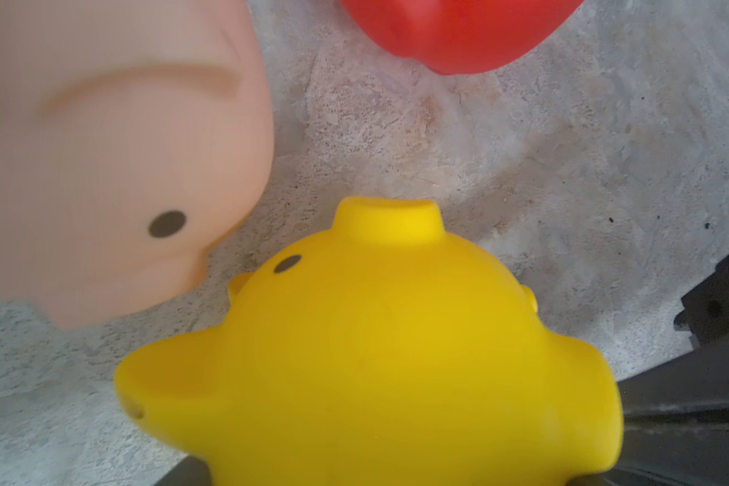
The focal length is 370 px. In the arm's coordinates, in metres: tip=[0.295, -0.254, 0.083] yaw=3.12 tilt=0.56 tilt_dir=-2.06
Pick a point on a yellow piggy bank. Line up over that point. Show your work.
Yellow piggy bank: pixel (384, 407)
Where the gripper would land: (382, 466)
Offset right in the image ~ -0.006 m
Offset up in the image ~ 0.022 m
Image right, in the arm's axes = (cos(yaw), sin(yaw)) = (cos(3.12), sin(3.12)) = (-1.000, 0.022)
Image up, in the arm's axes = (-sin(yaw), cos(yaw)) = (-0.022, -1.000)
Move = offset right * image right + offset up * image up = -0.006 * (-1.000, 0.022) + 0.022 * (-0.022, -1.000) = (0.006, -0.022) m
New position = tip + move = (0.295, -0.254) + (0.006, -0.022) = (0.301, -0.276) m
Distance to move = sqrt(0.006**2 + (-0.022)**2) = 0.023 m
Already lined up (within 0.02 m)? 0.023 >= 0.02, so no
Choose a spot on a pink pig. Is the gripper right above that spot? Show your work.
Pink pig: pixel (67, 130)
Where the gripper would land: (382, 466)
Offset right in the image ~ -0.061 m
Offset up in the image ~ 0.070 m
Image right, in the arm's axes = (cos(yaw), sin(yaw)) = (cos(3.12), sin(3.12)) = (-1.000, 0.022)
Image up, in the arm's axes = (-sin(yaw), cos(yaw)) = (-0.022, -1.000)
Move = offset right * image right + offset up * image up = -0.061 * (-1.000, 0.022) + 0.070 * (-0.022, -1.000) = (0.059, -0.071) m
New position = tip + move = (0.295, -0.254) + (0.059, -0.071) = (0.354, -0.325) m
Distance to move = sqrt(0.059**2 + (-0.071)**2) = 0.092 m
Lined up (within 0.02 m)? 0.092 >= 0.02, so no
